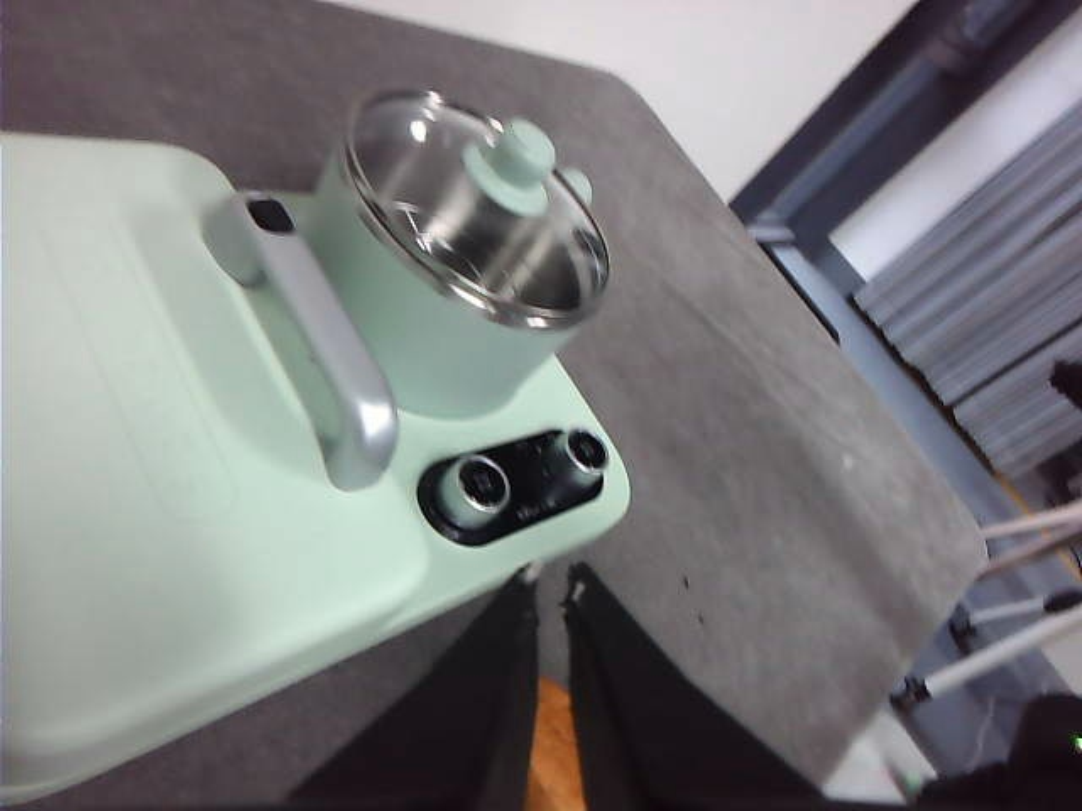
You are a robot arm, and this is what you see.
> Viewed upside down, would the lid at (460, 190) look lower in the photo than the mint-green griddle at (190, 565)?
yes
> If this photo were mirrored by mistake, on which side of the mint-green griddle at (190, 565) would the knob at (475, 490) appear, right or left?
left
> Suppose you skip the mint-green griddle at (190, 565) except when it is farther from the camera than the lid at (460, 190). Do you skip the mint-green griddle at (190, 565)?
yes
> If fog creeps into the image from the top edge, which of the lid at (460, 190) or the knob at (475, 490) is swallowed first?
the lid
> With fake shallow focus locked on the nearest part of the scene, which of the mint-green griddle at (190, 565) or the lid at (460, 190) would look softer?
the lid
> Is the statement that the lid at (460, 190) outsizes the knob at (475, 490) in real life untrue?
no
